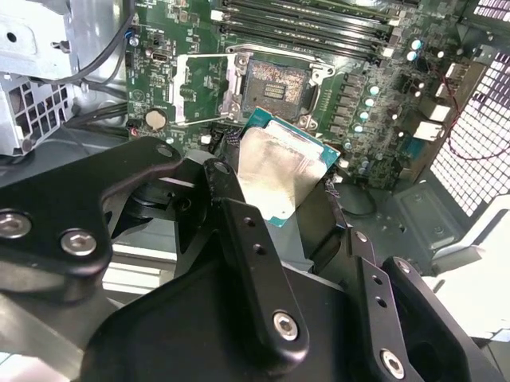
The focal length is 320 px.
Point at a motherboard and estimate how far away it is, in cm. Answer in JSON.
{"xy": [346, 71], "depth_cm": 29.4}
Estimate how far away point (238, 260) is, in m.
0.073
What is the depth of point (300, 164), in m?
0.142
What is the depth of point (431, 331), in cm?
9.1
